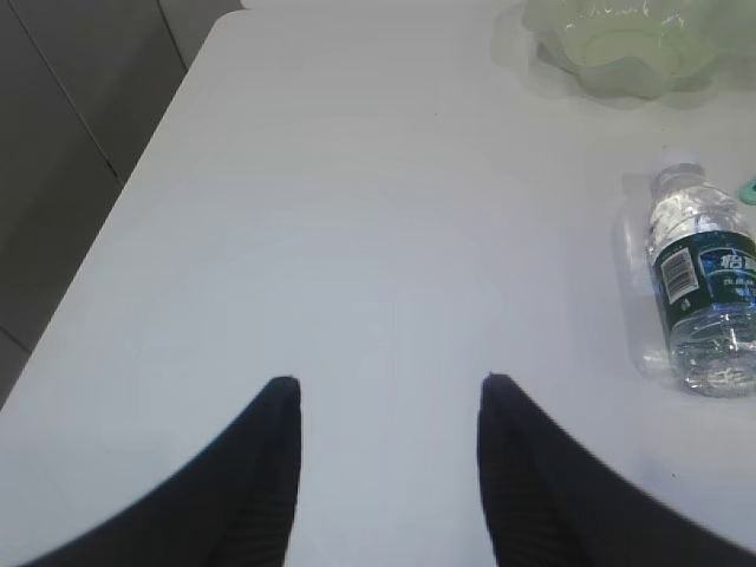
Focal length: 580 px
[request] Is the gripper currently to the right of the bottle at column 699, row 289, so that it must move left?
[reply] Nope.
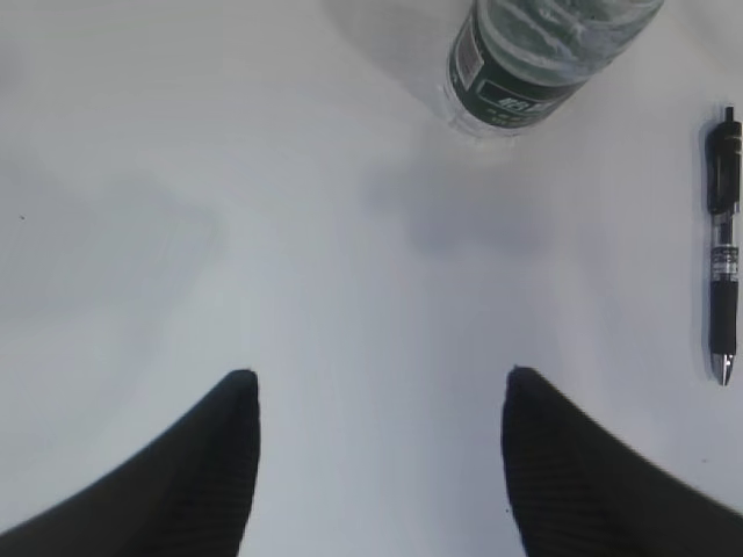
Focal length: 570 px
[request] Is the gripper currently to the right of the pen, so that it must move left?
[reply] Nope.
